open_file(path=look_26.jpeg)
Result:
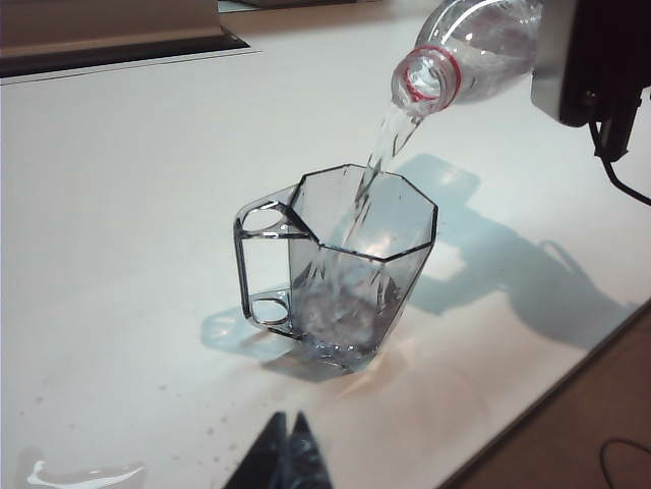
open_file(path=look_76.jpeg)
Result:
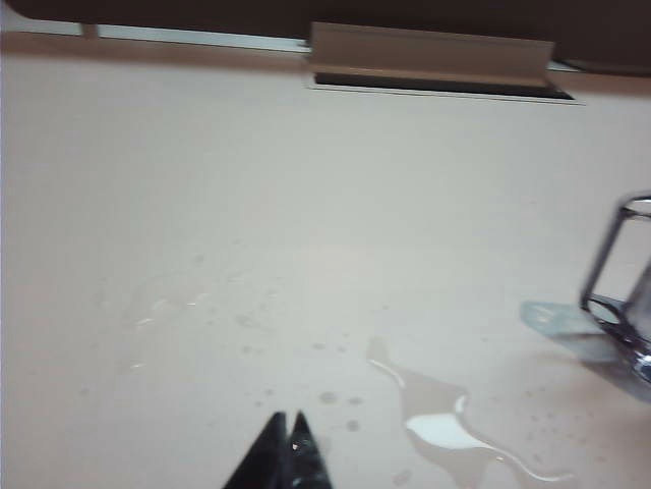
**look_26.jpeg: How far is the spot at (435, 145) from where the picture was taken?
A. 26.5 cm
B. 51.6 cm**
B.

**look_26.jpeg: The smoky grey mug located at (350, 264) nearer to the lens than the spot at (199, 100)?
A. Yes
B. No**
A.

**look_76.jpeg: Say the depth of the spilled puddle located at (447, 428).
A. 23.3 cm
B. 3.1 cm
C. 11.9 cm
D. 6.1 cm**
A.

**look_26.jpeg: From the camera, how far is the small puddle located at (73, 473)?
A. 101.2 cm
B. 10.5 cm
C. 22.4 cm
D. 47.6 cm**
C.

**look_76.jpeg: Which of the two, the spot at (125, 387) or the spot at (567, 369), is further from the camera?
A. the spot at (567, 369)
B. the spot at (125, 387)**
A.

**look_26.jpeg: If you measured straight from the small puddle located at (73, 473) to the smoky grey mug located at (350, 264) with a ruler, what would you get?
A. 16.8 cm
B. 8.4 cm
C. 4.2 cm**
A.

